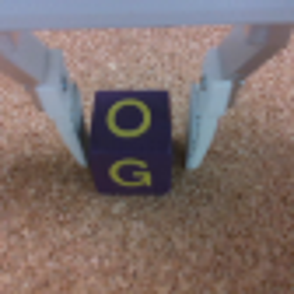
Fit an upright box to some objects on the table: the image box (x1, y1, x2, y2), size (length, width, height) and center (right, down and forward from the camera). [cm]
purple letter block: [88, 91, 172, 196], [3.6, 3.4, 3.4], [-0.6, -0.1, 17.1] cm

